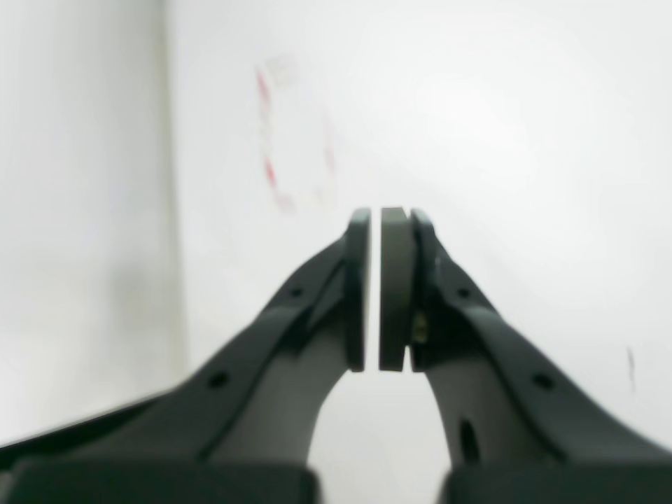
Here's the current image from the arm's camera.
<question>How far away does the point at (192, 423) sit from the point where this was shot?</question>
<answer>0.057 m.</answer>
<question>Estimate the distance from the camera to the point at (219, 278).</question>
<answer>0.452 m.</answer>
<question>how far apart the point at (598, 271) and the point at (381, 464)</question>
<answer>0.243 m.</answer>
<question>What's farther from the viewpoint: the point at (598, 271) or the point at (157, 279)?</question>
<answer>The point at (157, 279).</answer>
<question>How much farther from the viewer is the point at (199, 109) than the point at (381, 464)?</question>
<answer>0.151 m.</answer>
